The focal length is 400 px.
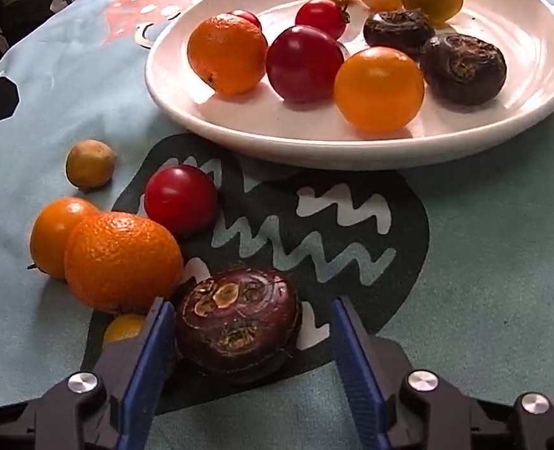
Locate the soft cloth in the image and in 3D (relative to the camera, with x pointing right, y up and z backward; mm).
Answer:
(547, 270), at (100, -18, -120)

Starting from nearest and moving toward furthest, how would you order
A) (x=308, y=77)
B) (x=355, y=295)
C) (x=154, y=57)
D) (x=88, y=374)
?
(x=88, y=374) < (x=355, y=295) < (x=308, y=77) < (x=154, y=57)

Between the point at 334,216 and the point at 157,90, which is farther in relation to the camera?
the point at 157,90

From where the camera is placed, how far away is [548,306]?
0.113 metres

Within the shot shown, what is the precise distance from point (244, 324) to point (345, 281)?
0.138 feet

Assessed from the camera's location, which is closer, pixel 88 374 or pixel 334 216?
pixel 88 374

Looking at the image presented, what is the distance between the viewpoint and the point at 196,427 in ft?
0.388

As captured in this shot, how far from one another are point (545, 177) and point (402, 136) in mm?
69

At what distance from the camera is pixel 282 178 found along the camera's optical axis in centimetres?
16.9

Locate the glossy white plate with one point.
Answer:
[542, 96]

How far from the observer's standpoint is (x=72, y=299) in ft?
0.515

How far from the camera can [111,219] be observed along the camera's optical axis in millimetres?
128

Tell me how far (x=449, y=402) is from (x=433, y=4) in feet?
0.751

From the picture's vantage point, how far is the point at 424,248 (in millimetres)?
138

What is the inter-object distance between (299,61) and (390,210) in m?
0.082

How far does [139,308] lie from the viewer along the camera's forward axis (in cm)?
12.9

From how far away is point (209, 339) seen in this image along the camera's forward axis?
11.4 cm

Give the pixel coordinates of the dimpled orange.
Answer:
(122, 260)

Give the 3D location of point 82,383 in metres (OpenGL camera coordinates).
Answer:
(-0.042, -0.035, -0.073)

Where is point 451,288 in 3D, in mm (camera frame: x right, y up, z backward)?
(61, -23, -127)
